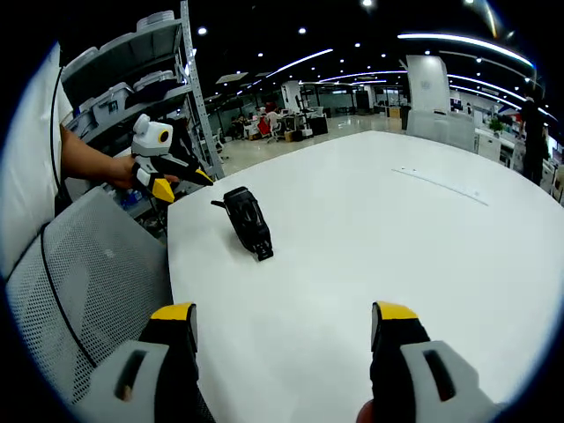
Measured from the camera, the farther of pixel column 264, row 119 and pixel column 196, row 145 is pixel column 264, row 119.
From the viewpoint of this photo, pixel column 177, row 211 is 19.2 inches away.
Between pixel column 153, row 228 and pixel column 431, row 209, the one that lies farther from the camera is pixel column 153, row 228.
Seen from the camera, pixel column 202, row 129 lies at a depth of 36.0 inches.
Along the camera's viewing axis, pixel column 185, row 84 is 29.4 inches out.
